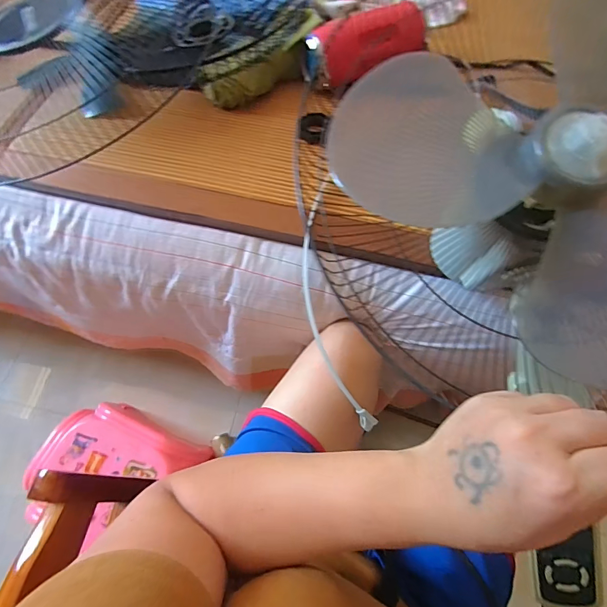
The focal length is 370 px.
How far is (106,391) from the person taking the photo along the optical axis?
1.02 metres

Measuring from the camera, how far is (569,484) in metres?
0.16

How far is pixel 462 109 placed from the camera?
13.22 inches

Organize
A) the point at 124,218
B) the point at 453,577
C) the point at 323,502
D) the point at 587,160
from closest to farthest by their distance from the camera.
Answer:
the point at 323,502 → the point at 587,160 → the point at 453,577 → the point at 124,218

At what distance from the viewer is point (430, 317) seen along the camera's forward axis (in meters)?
0.47

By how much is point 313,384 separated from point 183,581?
0.29 meters

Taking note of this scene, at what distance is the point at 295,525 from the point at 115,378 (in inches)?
36.52

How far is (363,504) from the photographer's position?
22.7 centimetres

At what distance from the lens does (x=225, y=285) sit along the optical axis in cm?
51.0

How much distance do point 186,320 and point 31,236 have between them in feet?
0.77

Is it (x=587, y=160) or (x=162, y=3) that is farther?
(x=162, y=3)

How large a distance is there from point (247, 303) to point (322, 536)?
0.33m

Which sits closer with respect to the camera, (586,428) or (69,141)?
(586,428)

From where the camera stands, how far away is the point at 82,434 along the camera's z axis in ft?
2.40

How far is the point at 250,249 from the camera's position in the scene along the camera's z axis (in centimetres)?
48.9

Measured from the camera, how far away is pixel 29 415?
1.00 m

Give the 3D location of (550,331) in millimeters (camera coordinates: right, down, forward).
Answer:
(237, 27, 355)

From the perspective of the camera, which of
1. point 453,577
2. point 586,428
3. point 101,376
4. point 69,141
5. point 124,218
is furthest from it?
point 101,376

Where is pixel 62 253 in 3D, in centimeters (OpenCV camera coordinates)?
(-33.6, -6.9, 52.4)

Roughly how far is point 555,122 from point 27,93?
69.9 cm

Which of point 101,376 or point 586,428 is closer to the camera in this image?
point 586,428

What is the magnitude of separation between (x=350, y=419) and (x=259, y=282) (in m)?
0.21

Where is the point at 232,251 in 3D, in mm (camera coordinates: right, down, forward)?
(-94, -67, 493)
